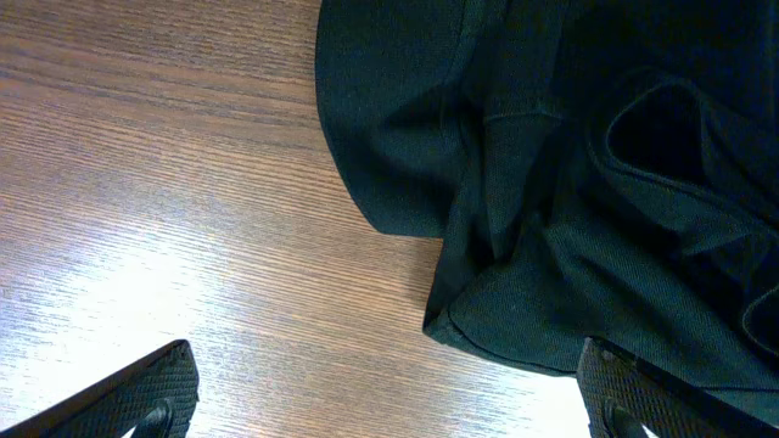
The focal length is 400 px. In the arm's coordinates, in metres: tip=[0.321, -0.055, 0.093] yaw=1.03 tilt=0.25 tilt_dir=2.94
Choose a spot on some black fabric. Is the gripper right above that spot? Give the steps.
Black fabric: at (550, 128)
Spot straight below the gripper: (407, 242)
Offset right in the image ≈ 0.056 m
Offset up in the image ≈ 0.055 m
Image right, in the arm's axes = (cos(yaw), sin(yaw)) = (cos(1.03), sin(1.03)) = (0.515, 0.857)
Image up, in the arm's axes = (-sin(yaw), cos(yaw)) = (-0.857, 0.515)
Move = offset right × image right + offset up × image up = 0.056 × (0.515, 0.857) + 0.055 × (-0.857, 0.515) = (-0.018, 0.076) m
Target = tip + move = (0.321, -0.055) + (-0.018, 0.076) = (0.303, 0.021) m
Distance to move = √((-0.018)² + 0.076²) = 0.078 m
Lined up (within 0.02 m)? 0.078 ≥ 0.02, so no
